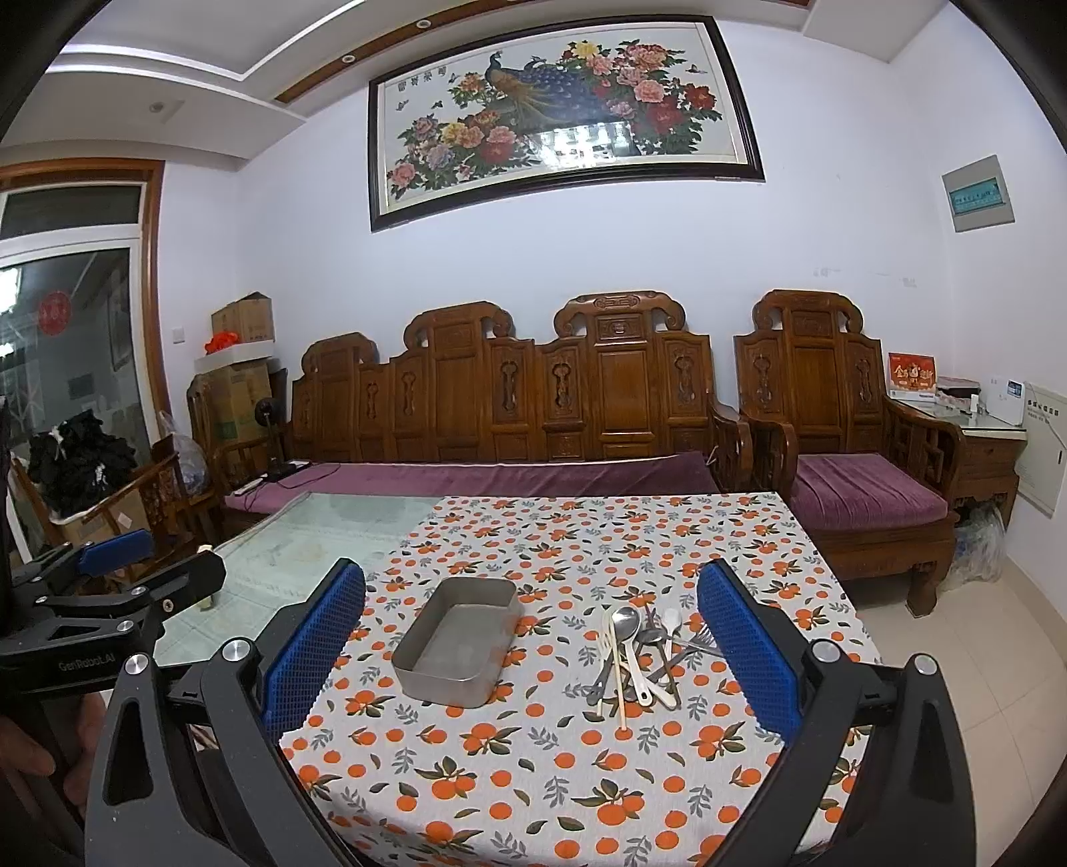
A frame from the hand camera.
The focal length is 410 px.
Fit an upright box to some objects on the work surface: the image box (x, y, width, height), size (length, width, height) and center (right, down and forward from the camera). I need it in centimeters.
- gray rectangular container: [392, 577, 130, 131]; [21.5, 14.5, 5.4]; [-9.9, 27.2, 49.7] cm

